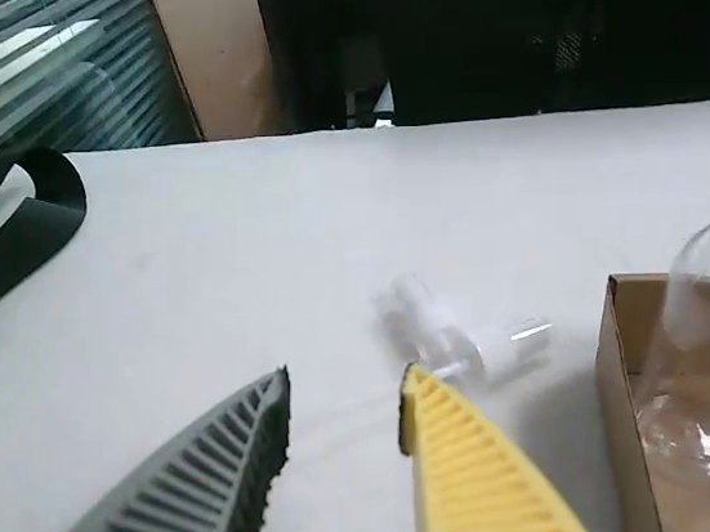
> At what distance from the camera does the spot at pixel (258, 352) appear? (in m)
0.306 meters
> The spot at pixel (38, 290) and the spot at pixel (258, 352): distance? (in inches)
6.9 inches
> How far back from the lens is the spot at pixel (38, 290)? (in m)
0.377 meters
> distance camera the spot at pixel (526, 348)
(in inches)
10.7 inches
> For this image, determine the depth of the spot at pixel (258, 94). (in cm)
131.9 centimeters
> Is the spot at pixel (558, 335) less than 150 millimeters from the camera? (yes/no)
no
